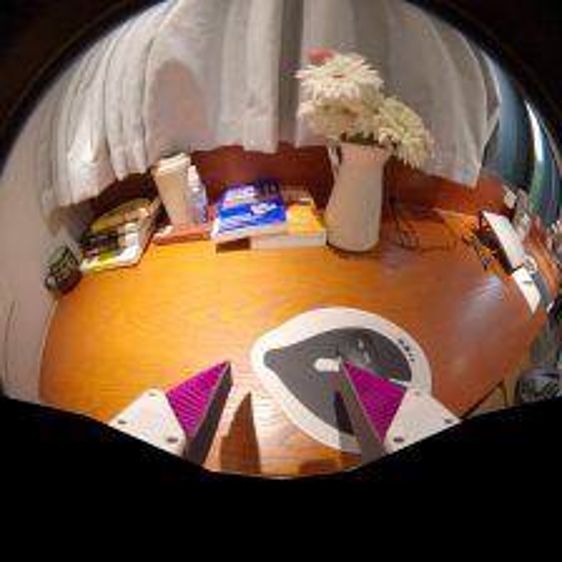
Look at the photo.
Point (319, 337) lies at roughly 30.1 cm from the camera.
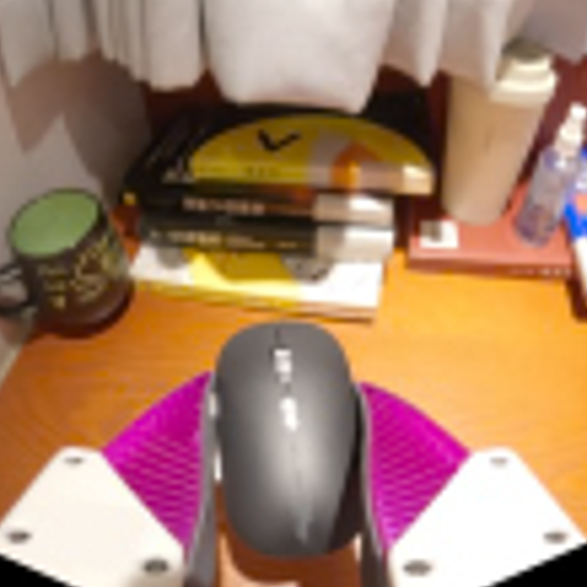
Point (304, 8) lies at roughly 20.4 cm from the camera.
